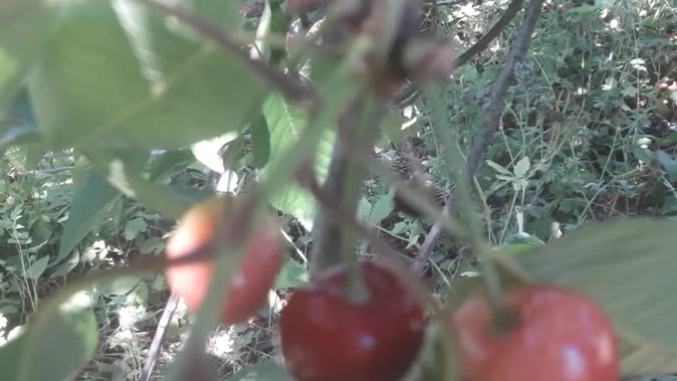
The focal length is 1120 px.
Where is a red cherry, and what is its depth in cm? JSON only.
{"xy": [538, 359], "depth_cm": 12.3}
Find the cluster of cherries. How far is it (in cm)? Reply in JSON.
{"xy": [387, 328], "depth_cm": 13.2}
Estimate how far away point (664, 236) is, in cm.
13.5
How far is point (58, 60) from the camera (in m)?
0.13
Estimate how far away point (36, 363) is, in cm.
11.9
